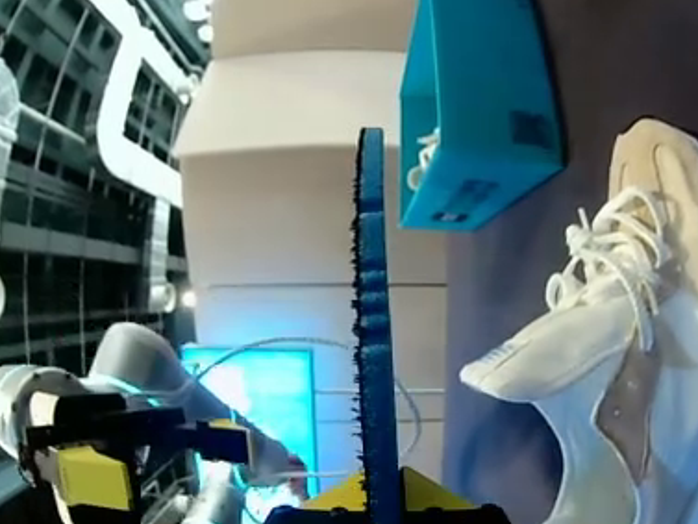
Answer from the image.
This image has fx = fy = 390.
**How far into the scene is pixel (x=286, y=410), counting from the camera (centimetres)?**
170.7cm

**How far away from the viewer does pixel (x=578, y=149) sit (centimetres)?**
33.9cm

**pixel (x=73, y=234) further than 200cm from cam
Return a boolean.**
true

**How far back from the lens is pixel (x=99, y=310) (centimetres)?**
545.1cm

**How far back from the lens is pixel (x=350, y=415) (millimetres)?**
1869mm

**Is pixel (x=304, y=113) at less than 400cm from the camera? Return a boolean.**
true

